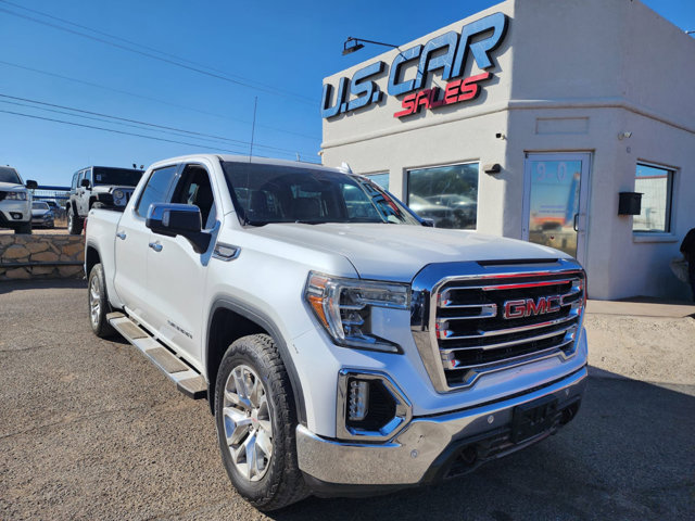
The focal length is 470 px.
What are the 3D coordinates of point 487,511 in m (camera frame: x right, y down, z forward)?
(0.72, 1.29, 2.42)

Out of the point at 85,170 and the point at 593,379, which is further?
the point at 85,170

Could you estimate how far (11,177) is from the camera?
12.1 meters

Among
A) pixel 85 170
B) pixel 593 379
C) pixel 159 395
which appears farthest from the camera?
pixel 85 170

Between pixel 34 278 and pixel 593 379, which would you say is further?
pixel 34 278

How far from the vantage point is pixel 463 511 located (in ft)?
7.91

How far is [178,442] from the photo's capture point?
3031 mm

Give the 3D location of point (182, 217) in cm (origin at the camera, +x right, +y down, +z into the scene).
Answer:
(-92, -24, 262)

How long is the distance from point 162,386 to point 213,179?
1.89 meters

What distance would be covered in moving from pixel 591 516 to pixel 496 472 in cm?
54

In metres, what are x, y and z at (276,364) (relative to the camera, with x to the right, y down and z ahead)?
(-0.32, 0.46, 2.10)

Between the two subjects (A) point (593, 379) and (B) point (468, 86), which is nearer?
(A) point (593, 379)

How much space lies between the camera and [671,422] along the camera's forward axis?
3639 millimetres

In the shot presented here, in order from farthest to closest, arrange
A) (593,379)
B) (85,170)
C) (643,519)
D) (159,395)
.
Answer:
(85,170), (593,379), (159,395), (643,519)

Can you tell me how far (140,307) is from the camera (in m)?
3.91

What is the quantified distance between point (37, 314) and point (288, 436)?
19.2 feet

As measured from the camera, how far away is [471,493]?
2582 millimetres

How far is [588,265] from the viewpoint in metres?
8.10

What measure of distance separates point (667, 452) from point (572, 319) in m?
1.45

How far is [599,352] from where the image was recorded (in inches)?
213

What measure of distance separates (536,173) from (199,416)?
7170 millimetres

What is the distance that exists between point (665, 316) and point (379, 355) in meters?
6.16

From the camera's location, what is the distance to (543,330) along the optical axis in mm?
2385
